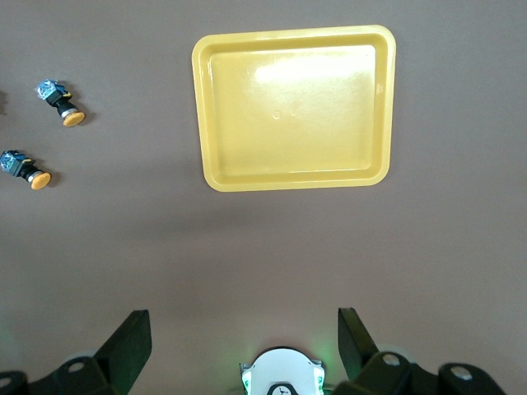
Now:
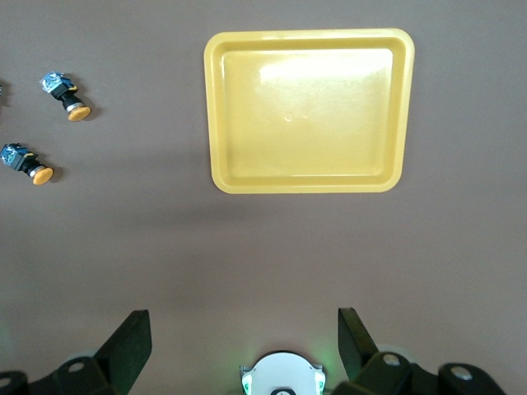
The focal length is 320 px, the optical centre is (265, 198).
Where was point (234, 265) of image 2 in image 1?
[229, 263]
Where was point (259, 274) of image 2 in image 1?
[255, 271]
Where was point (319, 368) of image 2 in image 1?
[318, 363]
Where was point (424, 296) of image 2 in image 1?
[419, 288]
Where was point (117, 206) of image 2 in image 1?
[113, 209]
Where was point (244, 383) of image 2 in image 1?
[244, 380]
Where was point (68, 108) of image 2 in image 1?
[63, 114]
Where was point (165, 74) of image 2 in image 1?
[156, 78]
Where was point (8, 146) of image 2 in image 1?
[7, 153]
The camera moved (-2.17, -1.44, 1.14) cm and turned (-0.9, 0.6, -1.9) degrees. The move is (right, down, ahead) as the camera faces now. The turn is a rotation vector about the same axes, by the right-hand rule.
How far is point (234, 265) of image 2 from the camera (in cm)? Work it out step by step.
In image 1: (229, 263)
Lens distortion: small
Corrected for the turn = (229, 263) rotated by (0.9, -0.6, 1.9) degrees = (224, 257)
Shift in x = 224 - 234 = -10 px
Pixels from centre = 224 - 265 = -41 px
Depth = (focal length · move right - pixels from centre · move ahead) / shift = (320 · (-2.17) - (-41) · 1.14) / (-10) = (-694.4 - (-46.74)) / (-10) = -647.66 / (-10) = 64.8 cm
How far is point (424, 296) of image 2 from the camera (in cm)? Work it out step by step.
In image 1: (419, 288)
Lens distortion: small
Corrected for the turn = (419, 288) rotated by (0.9, -0.6, 1.9) degrees = (411, 287)
Shift in x = 411 - 424 = -13 px
Pixels from centre = 411 - 265 = 146 px
Depth = (focal length · move right - pixels from centre · move ahead) / shift = (320 · (-2.17) - 146 · 1.14) / (-13) = (-694.4 - 166.44) / (-13) = -860.84 / (-13) = 66.2 cm
